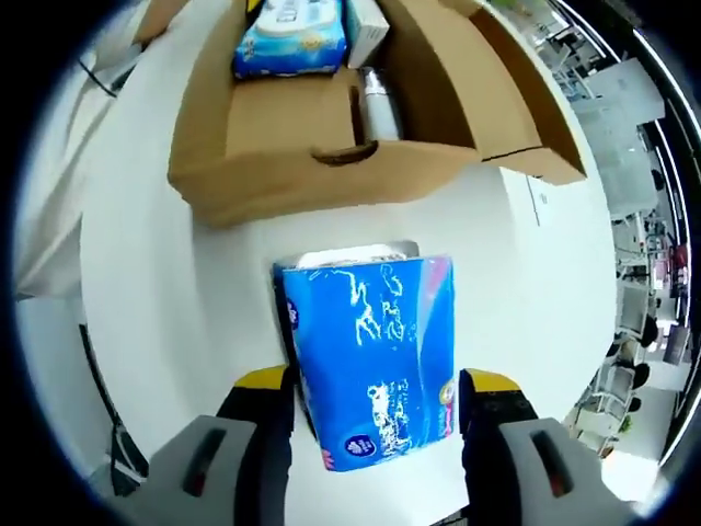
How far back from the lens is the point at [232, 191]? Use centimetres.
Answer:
In camera coordinates, the point at [232, 191] has a depth of 9.1 cm.
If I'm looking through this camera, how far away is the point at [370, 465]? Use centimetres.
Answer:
The estimated depth of the point at [370, 465] from the camera is 10.6 cm.
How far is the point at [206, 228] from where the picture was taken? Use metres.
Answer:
The point at [206, 228] is at a depth of 0.140 m.
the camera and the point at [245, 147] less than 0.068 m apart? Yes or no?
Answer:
no
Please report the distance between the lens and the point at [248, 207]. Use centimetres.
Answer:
The distance between the lens and the point at [248, 207] is 11.8 cm.
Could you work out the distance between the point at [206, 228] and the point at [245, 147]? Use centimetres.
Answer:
The straight-line distance between the point at [206, 228] and the point at [245, 147] is 7.2 cm.
